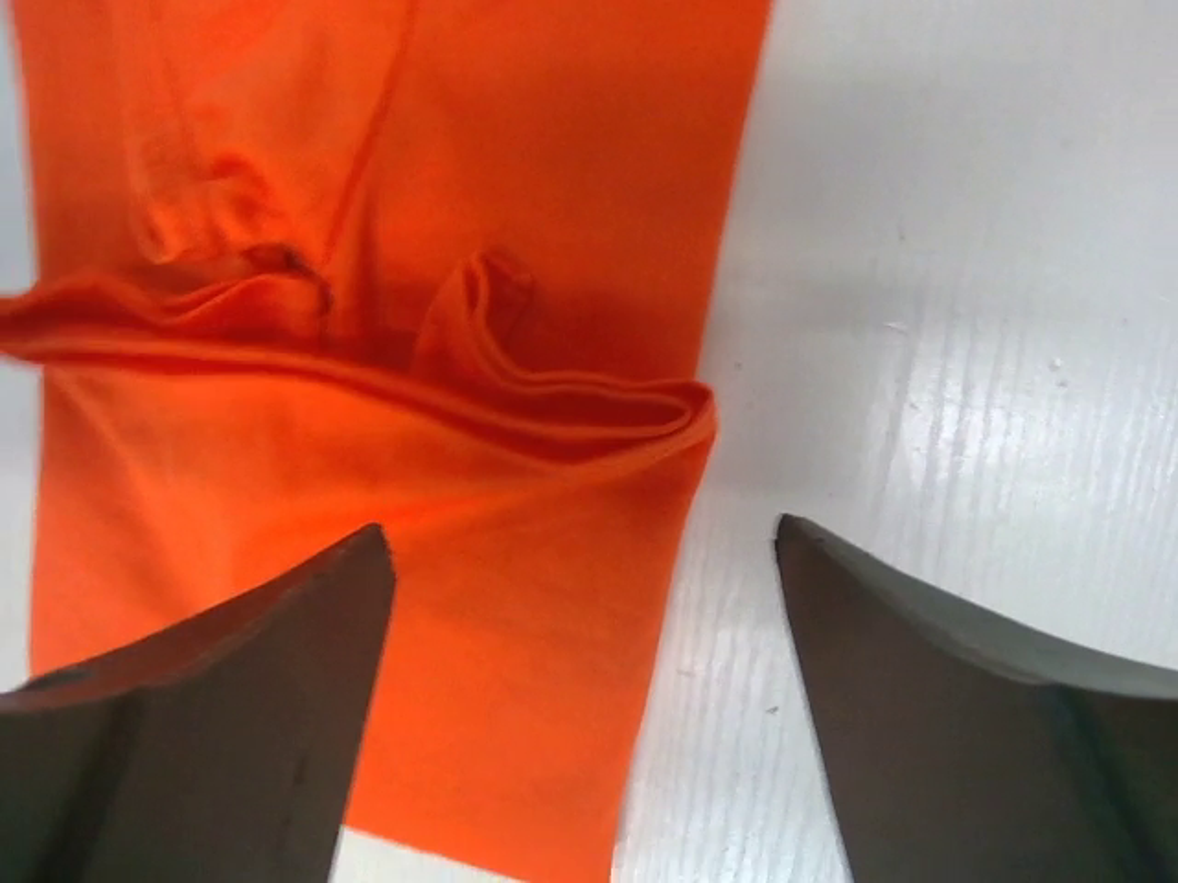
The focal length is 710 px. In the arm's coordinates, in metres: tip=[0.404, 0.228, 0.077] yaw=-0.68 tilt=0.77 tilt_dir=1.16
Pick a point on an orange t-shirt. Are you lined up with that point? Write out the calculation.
Orange t-shirt: pixel (378, 256)
Spot straight below the gripper: (639, 479)
Gap right in the picture: about -0.080 m
Gap up in the picture: about 0.066 m
Picture right, in the arm's axes = (cos(yaw), sin(yaw)) = (cos(-0.68), sin(-0.68)) = (0.778, -0.629)
Picture up, in the arm's axes = (-sin(yaw), cos(yaw)) = (0.629, 0.778)
Move = gap right * picture right + gap up * picture up = -0.080 * (0.778, -0.629) + 0.066 * (0.629, 0.778) = (-0.021, 0.102) m
New position = tip + move = (0.404, 0.228) + (-0.021, 0.102) = (0.383, 0.330) m
Distance to move = sqrt((-0.021)^2 + 0.102^2) = 0.104 m
Lined up (within 0.02 m)? 0.104 >= 0.02, so no
